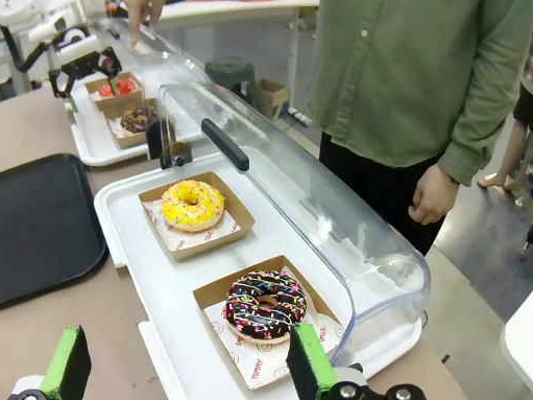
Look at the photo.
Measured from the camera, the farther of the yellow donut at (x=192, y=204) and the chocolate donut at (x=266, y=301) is the yellow donut.
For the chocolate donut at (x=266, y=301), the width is 4 inches.
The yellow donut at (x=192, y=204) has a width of 4 inches.
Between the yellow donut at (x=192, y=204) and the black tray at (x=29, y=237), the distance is 11 inches.
